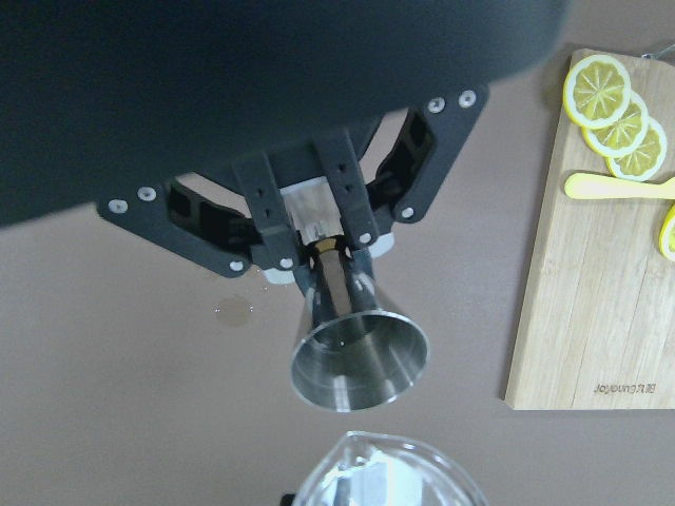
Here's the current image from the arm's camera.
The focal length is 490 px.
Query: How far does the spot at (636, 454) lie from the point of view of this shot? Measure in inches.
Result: 21.1 inches
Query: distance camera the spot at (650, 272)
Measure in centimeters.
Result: 46.1 centimeters
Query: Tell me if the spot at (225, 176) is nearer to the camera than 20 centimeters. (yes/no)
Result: yes
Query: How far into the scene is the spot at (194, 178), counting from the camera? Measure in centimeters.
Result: 38.4 centimeters
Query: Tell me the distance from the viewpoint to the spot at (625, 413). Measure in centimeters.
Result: 51.9 centimeters
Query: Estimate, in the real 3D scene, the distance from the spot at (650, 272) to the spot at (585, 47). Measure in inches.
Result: 8.5 inches
